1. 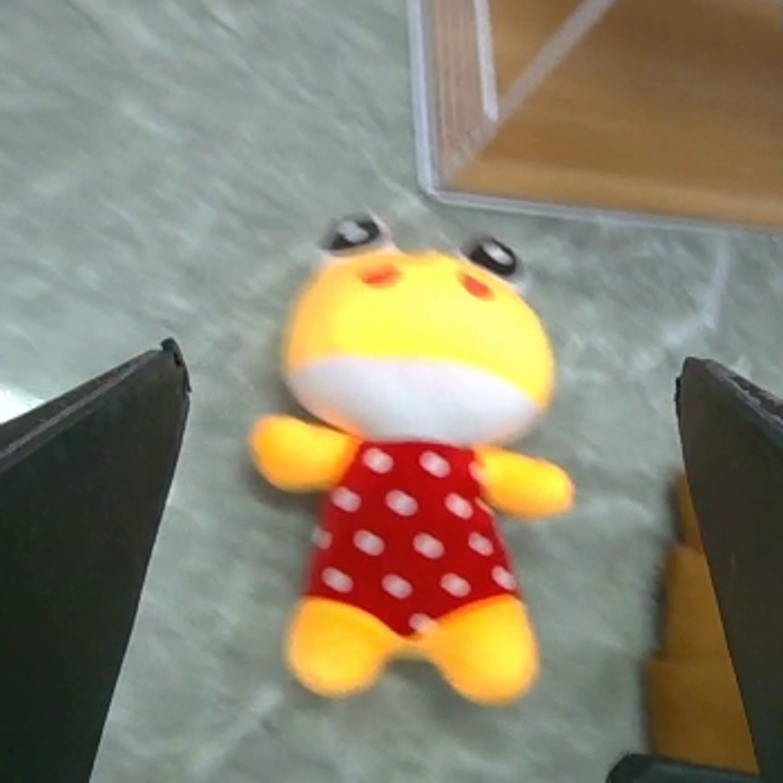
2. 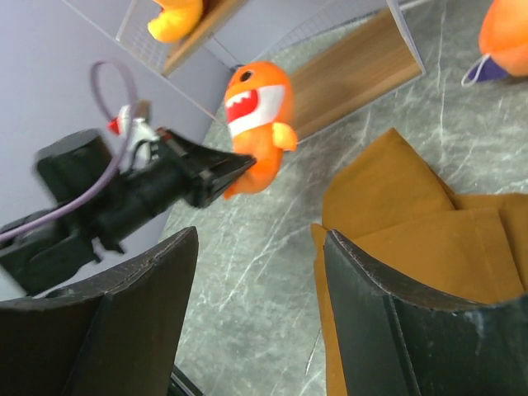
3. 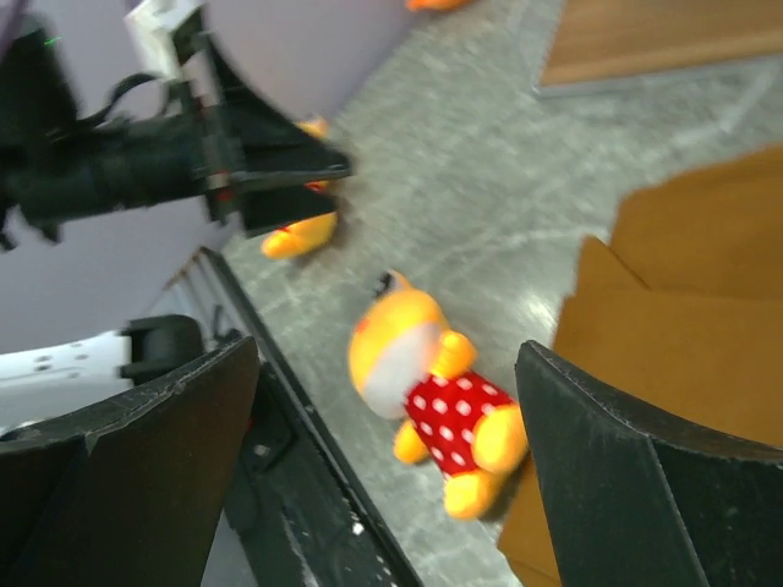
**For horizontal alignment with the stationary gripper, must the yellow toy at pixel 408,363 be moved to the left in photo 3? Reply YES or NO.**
YES

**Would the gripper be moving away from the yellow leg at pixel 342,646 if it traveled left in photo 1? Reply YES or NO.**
NO

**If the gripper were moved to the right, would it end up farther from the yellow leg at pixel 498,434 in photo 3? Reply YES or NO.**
NO

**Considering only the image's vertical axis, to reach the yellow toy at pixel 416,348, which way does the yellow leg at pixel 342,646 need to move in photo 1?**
up

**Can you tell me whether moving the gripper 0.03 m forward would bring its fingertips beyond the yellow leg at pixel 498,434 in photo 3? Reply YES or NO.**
NO

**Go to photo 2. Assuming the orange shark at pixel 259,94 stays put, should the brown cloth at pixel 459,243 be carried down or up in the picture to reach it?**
up

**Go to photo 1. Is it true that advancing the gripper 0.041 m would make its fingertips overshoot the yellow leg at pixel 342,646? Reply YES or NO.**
YES

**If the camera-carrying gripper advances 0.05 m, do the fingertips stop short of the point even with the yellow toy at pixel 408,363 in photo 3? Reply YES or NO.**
YES

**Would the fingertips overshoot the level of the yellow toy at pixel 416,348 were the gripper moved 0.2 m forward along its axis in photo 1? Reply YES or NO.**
YES

